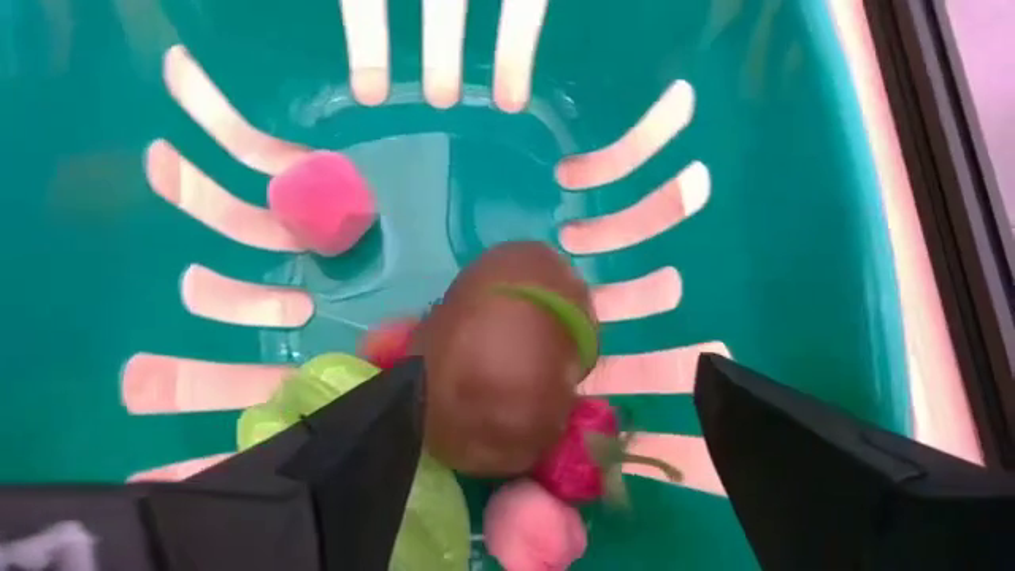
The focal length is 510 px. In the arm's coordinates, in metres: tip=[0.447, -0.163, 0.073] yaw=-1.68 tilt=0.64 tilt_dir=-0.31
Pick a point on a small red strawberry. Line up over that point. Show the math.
Small red strawberry: at (579, 470)
Going straight down, the gripper lands at: (544, 381)
Error right in the image ≈ 0.015 m
Error up in the image ≈ -0.021 m
Image right, in the arm's axes = (cos(yaw), sin(yaw)) = (cos(-1.68), sin(-1.68)) = (-0.109, -0.994)
Image up, in the arm's axes = (-sin(yaw), cos(yaw)) = (0.994, -0.109)
Move = error right × image right + error up × image up = 0.015 × (-0.109, -0.994) + (-0.021) × (0.994, -0.109) = (-0.023, -0.013) m
New position = tip + move = (0.447, -0.163) + (-0.023, -0.013) = (0.424, -0.176) m
Distance to move = √((-0.023)² + (-0.013)²) = 0.026 m
Already lined up (within 0.02 m)? 0.026 ≥ 0.02, so no
